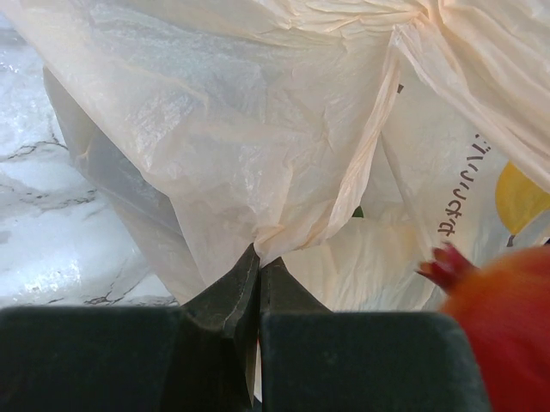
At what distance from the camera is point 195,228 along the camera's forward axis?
19.3cm

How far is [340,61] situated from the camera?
0.21 meters

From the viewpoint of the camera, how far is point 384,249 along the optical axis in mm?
272

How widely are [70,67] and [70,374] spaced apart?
8.04 inches

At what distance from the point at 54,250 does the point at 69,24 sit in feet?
0.45

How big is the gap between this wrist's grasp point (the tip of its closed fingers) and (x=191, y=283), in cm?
10.9

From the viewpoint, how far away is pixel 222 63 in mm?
210

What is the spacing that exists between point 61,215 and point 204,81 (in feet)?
0.41

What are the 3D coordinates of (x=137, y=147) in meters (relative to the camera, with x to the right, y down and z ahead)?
(-0.078, -0.035, 0.186)

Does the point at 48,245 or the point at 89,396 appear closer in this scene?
the point at 89,396

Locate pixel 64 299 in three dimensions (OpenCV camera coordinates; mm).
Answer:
(-143, 61, 224)

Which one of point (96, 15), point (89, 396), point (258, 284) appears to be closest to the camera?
point (89, 396)

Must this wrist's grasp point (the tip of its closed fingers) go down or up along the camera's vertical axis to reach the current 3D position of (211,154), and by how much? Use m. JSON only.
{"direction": "up", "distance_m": 0.051}

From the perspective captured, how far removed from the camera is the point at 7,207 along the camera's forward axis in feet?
0.66

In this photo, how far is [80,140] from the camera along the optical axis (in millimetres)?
206

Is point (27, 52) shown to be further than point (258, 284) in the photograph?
Yes

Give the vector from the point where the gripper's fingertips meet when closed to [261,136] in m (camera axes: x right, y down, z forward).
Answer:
(-0.003, -0.063, 0.057)

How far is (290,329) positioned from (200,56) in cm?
21.1

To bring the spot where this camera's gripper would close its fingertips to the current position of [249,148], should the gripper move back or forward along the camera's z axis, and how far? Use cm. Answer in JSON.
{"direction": "forward", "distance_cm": 5.3}

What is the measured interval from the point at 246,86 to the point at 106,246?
0.14 m

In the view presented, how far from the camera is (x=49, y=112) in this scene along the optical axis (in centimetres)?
20.1

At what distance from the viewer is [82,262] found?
0.23 m

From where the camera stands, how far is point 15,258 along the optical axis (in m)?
0.21

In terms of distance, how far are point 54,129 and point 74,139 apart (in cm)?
1.3

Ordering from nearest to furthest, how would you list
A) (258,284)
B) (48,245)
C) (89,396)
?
(89,396) < (258,284) < (48,245)

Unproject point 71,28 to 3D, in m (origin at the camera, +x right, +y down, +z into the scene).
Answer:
(-0.114, -0.100, 0.184)
